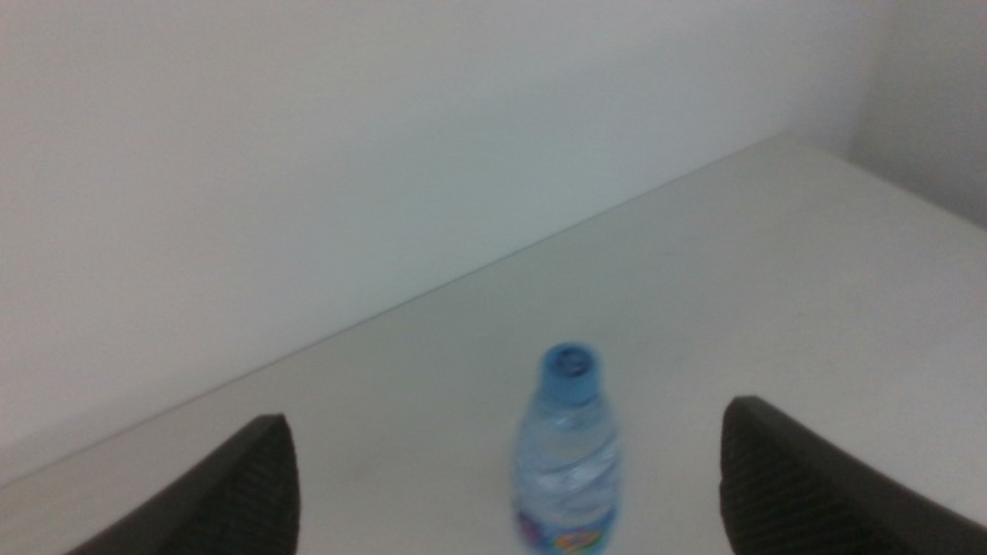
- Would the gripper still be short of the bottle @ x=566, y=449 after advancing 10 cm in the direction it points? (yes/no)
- Yes
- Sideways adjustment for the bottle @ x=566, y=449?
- It's 4 cm right.
